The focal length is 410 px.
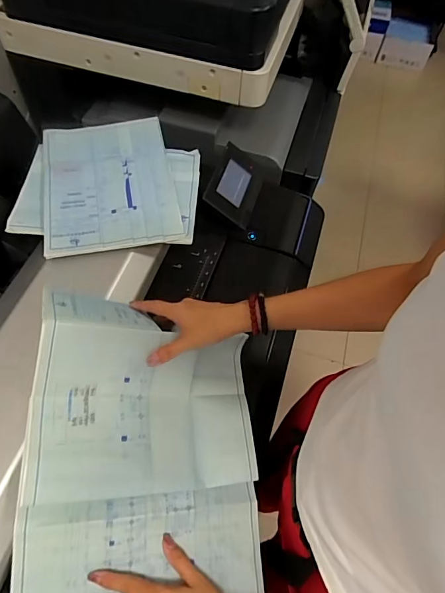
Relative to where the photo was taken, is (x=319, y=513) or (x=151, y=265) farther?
(x=151, y=265)

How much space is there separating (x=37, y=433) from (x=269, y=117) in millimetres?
945

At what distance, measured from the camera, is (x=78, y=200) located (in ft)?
2.215

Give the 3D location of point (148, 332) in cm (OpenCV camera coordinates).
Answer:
(-9.6, 4.7, 53.0)

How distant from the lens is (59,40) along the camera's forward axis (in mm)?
880

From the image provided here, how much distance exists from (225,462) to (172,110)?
0.806m

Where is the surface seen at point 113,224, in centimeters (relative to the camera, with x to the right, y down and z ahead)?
(-17.5, -11.6, 65.4)

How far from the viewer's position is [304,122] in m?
1.223

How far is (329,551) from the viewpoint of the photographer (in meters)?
0.388

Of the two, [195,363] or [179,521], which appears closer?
[179,521]

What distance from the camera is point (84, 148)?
0.748m

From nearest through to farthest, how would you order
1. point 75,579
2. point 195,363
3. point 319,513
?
1. point 319,513
2. point 75,579
3. point 195,363

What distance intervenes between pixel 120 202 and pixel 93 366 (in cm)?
29.5

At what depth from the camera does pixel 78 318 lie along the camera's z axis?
50.3cm

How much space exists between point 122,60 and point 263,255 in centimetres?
53.0

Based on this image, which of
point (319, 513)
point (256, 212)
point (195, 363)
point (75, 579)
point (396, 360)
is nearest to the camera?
point (396, 360)

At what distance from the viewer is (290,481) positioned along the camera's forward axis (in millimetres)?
512

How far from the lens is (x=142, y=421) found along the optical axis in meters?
0.544

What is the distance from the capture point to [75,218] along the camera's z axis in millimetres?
654

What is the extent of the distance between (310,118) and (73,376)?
1048 millimetres

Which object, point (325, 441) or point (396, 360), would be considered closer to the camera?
point (396, 360)

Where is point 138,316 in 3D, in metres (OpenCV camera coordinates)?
(-0.117, 0.027, 0.569)

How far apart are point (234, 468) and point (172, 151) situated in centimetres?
55.5
